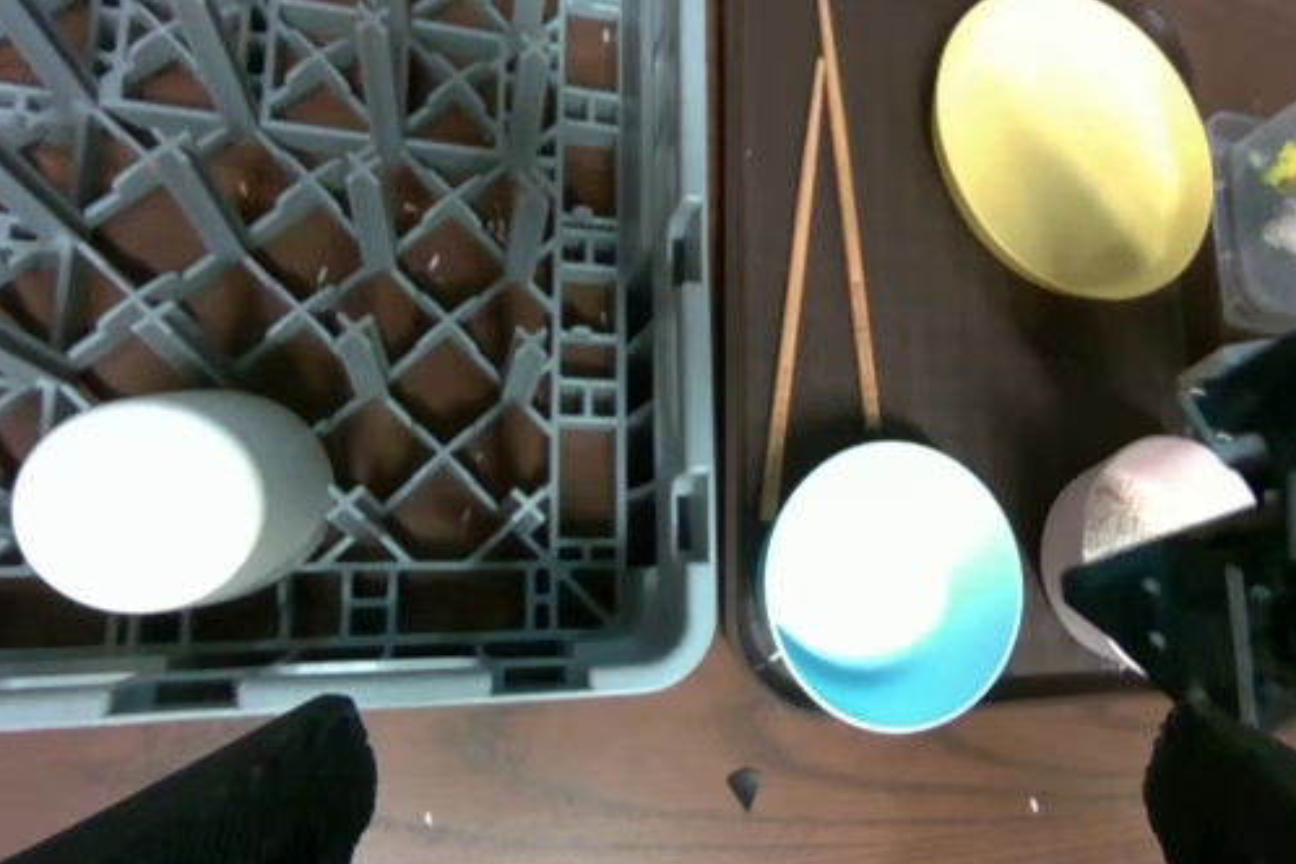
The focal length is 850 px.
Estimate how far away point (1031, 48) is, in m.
0.483
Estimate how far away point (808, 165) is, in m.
0.418
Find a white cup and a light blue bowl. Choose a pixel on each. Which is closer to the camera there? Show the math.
White cup: at (167, 500), depth ~ 22.1 cm
Light blue bowl: at (891, 560), depth ~ 39.3 cm
Depths: 22.1 < 39.3
Answer: white cup
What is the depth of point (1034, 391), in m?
0.446
